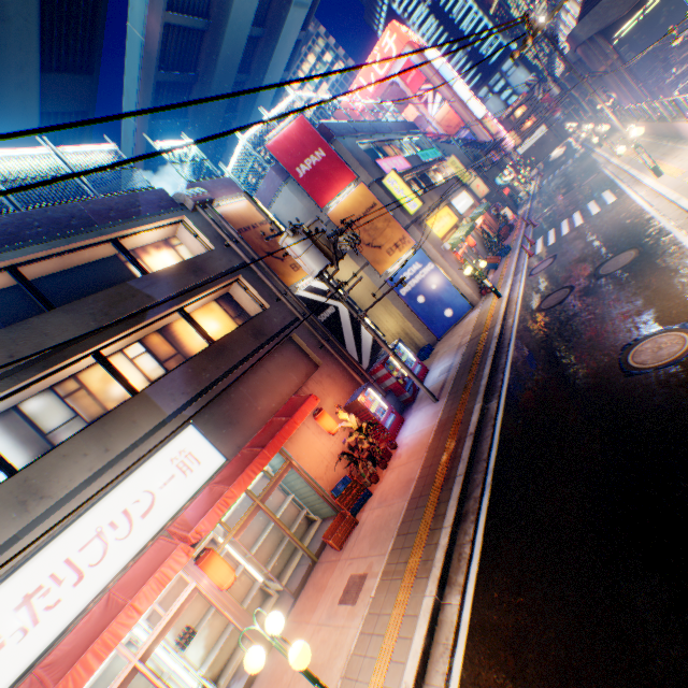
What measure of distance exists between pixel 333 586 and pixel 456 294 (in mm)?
14933

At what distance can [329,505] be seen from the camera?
1092 cm

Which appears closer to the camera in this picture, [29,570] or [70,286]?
[29,570]

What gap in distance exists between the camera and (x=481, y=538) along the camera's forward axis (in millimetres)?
6484

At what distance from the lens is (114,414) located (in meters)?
8.47

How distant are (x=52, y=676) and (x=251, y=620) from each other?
380 cm

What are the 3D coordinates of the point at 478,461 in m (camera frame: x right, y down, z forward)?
(3.26, 2.84, 8.31)

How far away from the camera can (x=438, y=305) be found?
61.2 feet

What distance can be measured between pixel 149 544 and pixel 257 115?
34534 millimetres

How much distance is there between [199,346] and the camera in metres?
11.8

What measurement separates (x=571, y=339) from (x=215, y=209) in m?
13.2

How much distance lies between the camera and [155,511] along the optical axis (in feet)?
26.9

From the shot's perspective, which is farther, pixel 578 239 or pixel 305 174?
pixel 305 174

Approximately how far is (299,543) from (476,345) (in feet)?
31.8

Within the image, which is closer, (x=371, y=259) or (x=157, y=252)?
(x=157, y=252)

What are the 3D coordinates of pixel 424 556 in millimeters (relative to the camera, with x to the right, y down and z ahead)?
(1601, 4246, 6879)

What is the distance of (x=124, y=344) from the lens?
10.2 m

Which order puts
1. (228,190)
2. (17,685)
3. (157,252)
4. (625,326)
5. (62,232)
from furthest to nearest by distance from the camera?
(228,190), (157,252), (62,232), (625,326), (17,685)

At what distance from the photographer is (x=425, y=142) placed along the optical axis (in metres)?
30.0

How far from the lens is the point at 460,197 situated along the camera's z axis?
28.0 metres

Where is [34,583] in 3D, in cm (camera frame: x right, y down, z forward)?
(-588, 455, 654)

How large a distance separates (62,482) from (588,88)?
3178 centimetres

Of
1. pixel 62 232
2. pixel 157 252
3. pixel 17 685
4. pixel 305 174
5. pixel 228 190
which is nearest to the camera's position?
pixel 17 685
